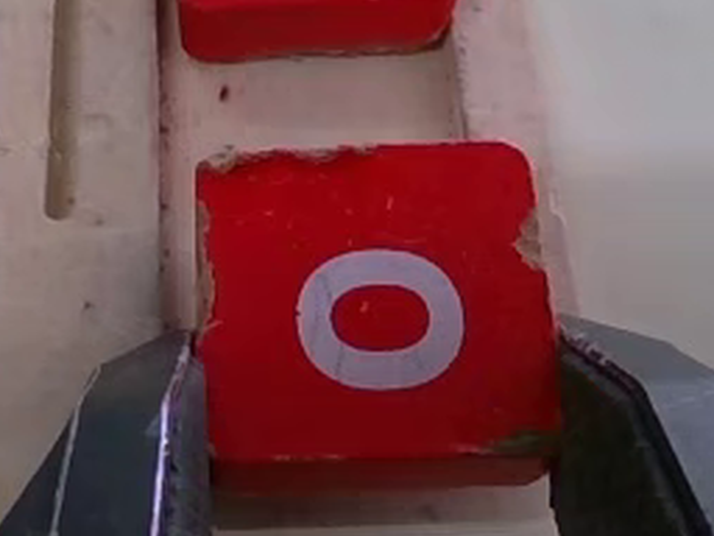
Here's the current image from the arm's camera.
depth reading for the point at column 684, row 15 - 14.9 cm
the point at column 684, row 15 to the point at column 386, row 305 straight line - 7.6 cm
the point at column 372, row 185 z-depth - 10.1 cm
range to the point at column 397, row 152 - 10.3 cm
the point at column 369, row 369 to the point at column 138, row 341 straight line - 2.8 cm
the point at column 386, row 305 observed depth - 9.6 cm
